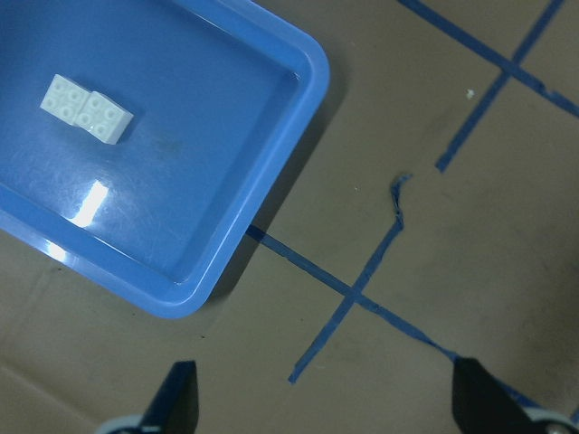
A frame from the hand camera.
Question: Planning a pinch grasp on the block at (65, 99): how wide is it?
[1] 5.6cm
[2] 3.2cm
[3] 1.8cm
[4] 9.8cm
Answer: [2] 3.2cm

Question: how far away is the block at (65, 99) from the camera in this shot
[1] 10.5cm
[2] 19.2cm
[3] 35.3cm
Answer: [3] 35.3cm

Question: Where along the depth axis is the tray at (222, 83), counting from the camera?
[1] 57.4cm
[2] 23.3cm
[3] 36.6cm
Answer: [3] 36.6cm

